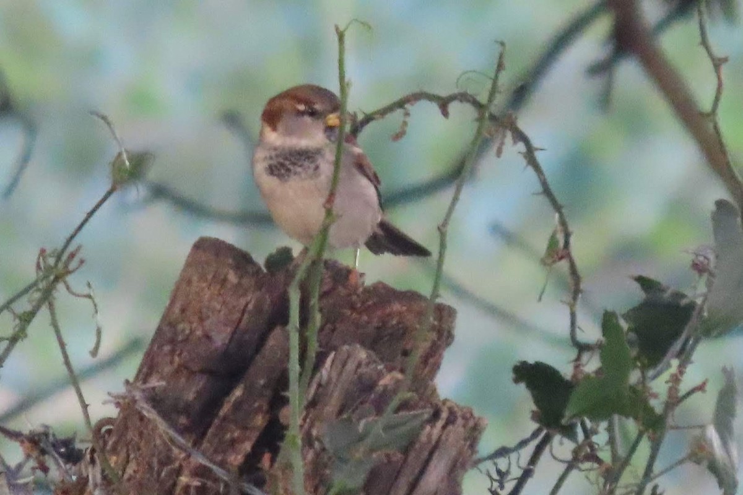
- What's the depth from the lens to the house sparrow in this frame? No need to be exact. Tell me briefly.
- About 84 cm from the camera.
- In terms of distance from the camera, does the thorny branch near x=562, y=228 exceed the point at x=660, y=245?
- No.
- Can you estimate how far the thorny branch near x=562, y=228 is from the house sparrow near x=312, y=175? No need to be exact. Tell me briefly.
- Roughly 19 cm in a straight line.
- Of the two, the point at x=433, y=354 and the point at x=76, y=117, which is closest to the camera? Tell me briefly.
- The point at x=433, y=354.
